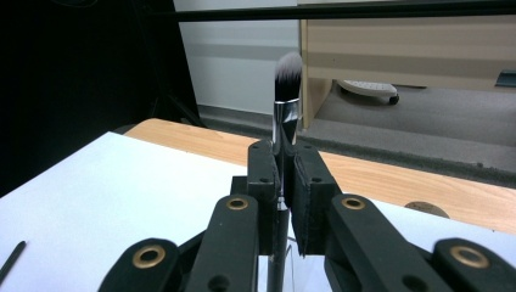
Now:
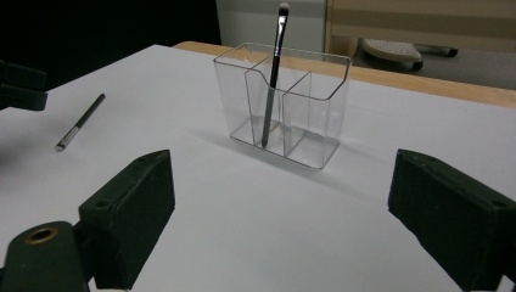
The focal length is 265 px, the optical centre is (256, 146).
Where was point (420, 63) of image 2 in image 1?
[396, 98]
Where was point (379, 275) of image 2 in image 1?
out of view
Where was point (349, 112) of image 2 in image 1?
hidden
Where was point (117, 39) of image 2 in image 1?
[73, 99]
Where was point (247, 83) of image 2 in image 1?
out of view
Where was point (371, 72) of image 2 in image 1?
[388, 170]
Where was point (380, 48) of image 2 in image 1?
[355, 84]
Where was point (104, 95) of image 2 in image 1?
[24, 243]
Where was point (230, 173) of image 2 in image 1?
out of view
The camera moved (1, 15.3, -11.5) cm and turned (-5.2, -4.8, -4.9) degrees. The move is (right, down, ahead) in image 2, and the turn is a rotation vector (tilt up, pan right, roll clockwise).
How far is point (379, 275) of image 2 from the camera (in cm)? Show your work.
Same point in image 1: out of view, so can't triangulate
Estimated depth: about 19.1 cm
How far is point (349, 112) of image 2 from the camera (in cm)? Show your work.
Same point in image 1: hidden, so can't triangulate
Estimated depth: about 35.4 cm
